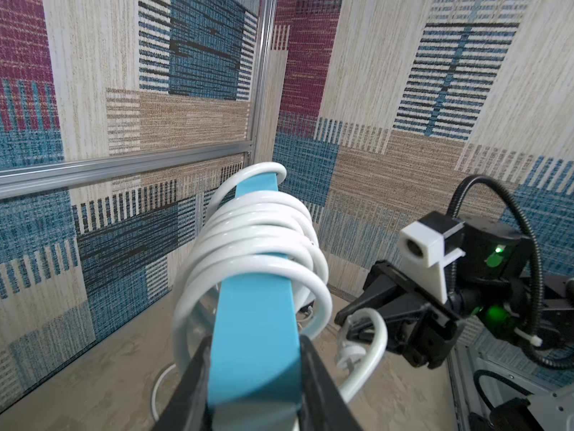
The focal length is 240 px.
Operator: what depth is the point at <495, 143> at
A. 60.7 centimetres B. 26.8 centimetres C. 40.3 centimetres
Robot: A
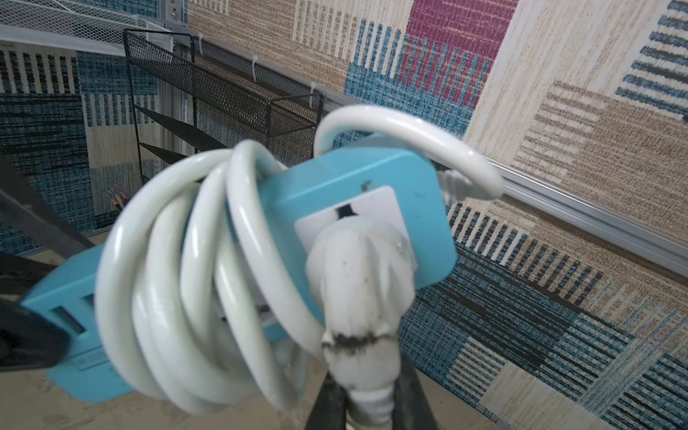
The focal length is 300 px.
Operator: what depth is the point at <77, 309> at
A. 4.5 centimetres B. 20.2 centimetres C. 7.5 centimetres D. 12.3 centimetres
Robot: D
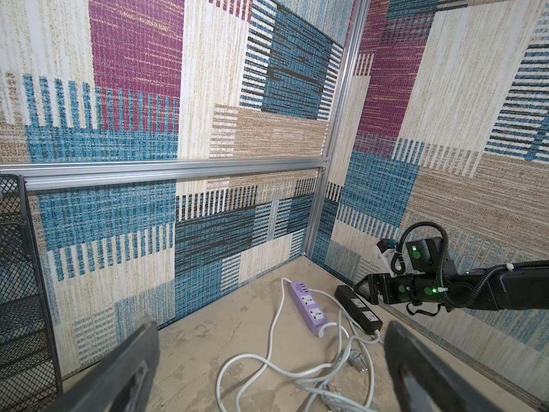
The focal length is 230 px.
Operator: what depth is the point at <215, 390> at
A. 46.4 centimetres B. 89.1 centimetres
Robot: A
